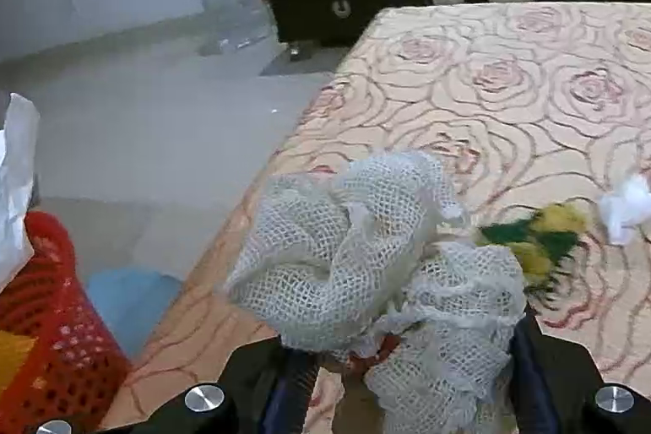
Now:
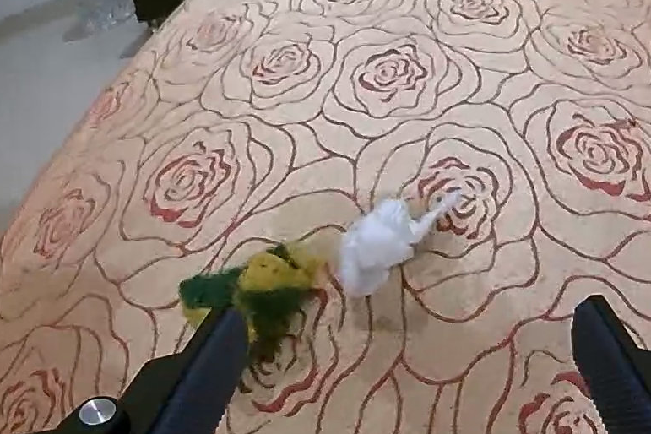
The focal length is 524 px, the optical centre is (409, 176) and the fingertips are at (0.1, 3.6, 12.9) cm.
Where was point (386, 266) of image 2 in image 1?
[635, 224]
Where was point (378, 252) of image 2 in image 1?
[634, 212]
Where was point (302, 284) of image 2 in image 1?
[578, 233]
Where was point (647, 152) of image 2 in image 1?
out of view
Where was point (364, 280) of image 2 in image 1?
[623, 233]
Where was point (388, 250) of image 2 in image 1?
[641, 211]
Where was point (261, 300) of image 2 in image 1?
[556, 239]
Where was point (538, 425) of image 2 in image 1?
out of view
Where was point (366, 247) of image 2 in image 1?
[628, 208]
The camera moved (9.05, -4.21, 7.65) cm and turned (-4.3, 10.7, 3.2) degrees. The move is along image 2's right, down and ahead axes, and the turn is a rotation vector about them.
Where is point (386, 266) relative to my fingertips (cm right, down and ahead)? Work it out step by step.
Match in image 1: (635, 224)
Lens distortion: too large to triangulate
Depth: about 23.1 cm
Right of the camera = (x - centre x) * depth / focal length = (386 - 409) * 23.1 / 524 = -1.0 cm
Down from the camera = (y - centre y) * depth / focal length = (266 - 176) * 23.1 / 524 = 4.0 cm
Offset = (right, down, depth) - fingertips = (-1.0, 4.0, 23.1) - (0.1, 3.6, 12.9) = (-1.1, 0.4, 10.2) cm
Between the fingers? no
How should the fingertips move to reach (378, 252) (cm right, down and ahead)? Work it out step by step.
Match in image 1: (634, 212)
Lens distortion: too large to triangulate
Depth: about 22.6 cm
Right of the camera = (x - centre x) * depth / focal length = (378 - 409) * 22.6 / 524 = -1.3 cm
Down from the camera = (y - centre y) * depth / focal length = (252 - 176) * 22.6 / 524 = 3.3 cm
Offset = (right, down, depth) - fingertips = (-1.3, 3.3, 22.6) - (0.1, 3.6, 12.9) = (-1.4, -0.3, 9.7) cm
Between the fingers? no
